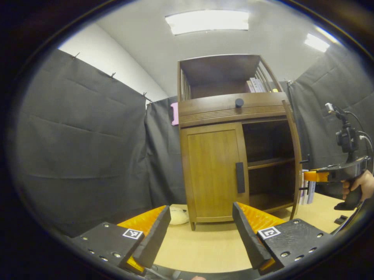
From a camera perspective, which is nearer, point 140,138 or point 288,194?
point 288,194

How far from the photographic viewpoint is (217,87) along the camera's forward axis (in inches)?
41.21

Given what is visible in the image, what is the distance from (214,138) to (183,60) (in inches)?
31.20

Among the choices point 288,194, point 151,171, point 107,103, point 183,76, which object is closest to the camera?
point 288,194

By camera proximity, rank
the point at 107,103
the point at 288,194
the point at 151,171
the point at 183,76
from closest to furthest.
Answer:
1. the point at 288,194
2. the point at 183,76
3. the point at 107,103
4. the point at 151,171

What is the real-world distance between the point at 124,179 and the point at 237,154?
3.741 feet

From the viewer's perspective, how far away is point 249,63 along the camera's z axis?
0.754 metres

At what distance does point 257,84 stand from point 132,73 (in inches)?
85.05

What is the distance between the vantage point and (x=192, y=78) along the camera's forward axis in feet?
3.346

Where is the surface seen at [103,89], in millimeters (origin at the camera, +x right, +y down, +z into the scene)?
(-983, -678, 1109)

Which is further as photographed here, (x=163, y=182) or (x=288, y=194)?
(x=163, y=182)

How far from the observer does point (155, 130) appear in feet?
5.596

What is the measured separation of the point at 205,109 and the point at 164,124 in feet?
3.955

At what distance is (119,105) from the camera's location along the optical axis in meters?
1.341

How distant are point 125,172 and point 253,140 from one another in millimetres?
1268

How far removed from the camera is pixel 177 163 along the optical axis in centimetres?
151.9

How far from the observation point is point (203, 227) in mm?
541

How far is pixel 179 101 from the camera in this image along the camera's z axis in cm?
67.6

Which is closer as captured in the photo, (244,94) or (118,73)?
(244,94)

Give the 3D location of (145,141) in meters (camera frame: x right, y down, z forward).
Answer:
(-0.577, 0.026, 1.682)

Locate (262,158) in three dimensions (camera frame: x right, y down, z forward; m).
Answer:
(0.560, 0.151, 0.789)

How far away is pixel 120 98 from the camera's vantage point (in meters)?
1.377

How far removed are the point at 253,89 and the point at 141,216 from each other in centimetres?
105.5
